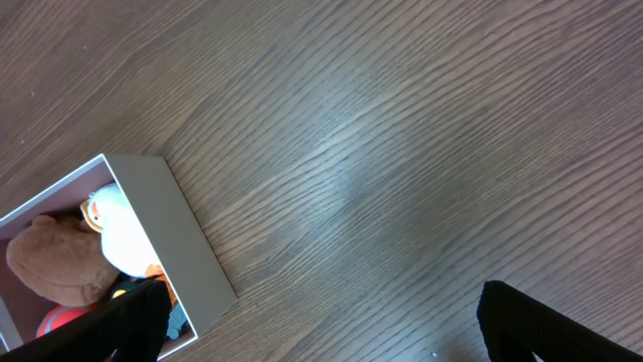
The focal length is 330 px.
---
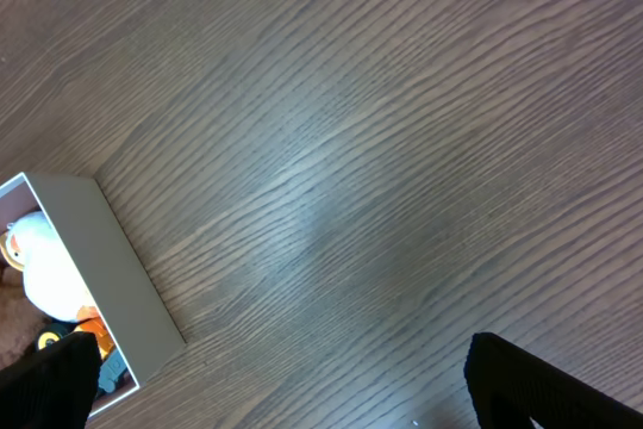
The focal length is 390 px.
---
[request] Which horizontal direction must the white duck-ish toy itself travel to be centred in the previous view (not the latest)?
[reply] Right.
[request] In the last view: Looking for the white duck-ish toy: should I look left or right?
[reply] Left.
